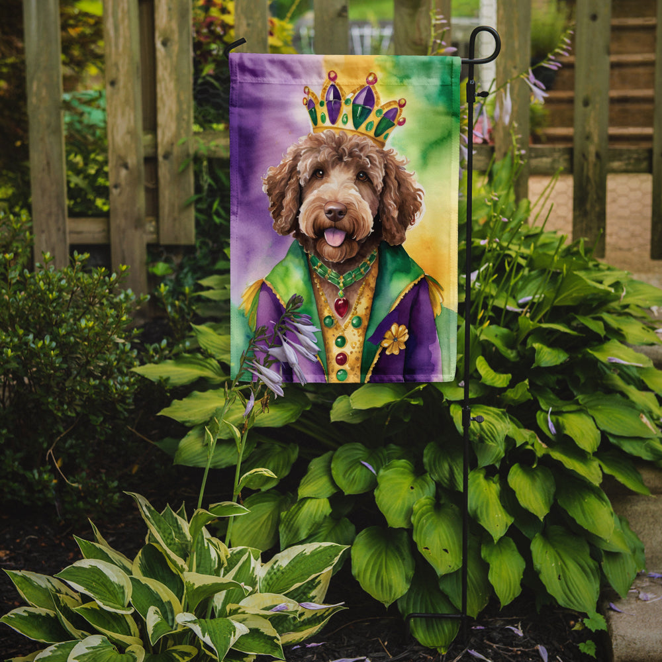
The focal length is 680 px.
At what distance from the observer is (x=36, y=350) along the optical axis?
7.45 ft

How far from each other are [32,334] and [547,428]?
1719mm

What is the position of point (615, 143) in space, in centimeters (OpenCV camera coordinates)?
(267, -176, 642)

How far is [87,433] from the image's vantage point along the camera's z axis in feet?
8.22

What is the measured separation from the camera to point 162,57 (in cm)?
335

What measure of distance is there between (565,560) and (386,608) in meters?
0.55

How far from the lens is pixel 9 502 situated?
2510 mm

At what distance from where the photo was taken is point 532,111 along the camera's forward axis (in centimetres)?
611

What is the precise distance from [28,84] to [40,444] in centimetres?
193

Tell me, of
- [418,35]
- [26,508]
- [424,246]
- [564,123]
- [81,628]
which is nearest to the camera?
[81,628]

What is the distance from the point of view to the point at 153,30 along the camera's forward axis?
3.47 metres

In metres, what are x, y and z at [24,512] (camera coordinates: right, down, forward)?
(-1.13, 0.67, 2.52)

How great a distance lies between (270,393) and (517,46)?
2.29 metres

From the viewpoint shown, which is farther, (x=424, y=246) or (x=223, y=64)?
(x=223, y=64)

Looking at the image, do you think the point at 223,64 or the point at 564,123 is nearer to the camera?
the point at 223,64

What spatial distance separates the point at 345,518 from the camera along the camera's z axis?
6.91 feet

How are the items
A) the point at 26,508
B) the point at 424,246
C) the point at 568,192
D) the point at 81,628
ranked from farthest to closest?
1. the point at 568,192
2. the point at 26,508
3. the point at 424,246
4. the point at 81,628

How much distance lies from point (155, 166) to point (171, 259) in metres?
0.49

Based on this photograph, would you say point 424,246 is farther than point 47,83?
No

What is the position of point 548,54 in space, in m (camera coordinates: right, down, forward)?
(0.79, -1.01, 2.49)

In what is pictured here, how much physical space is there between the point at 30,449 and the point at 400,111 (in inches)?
67.7

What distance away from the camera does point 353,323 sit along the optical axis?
6.50ft

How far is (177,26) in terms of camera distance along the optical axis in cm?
333
